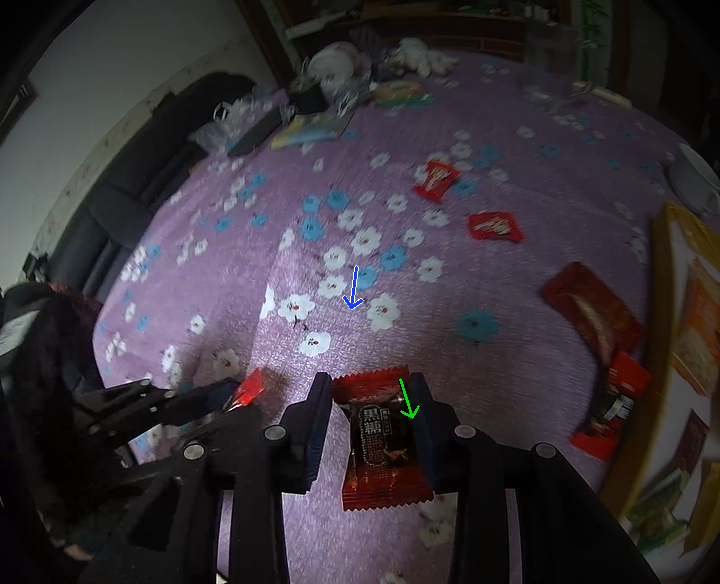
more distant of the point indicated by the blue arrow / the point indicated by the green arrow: The point indicated by the blue arrow.
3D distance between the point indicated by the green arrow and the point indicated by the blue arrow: 0.107 m.
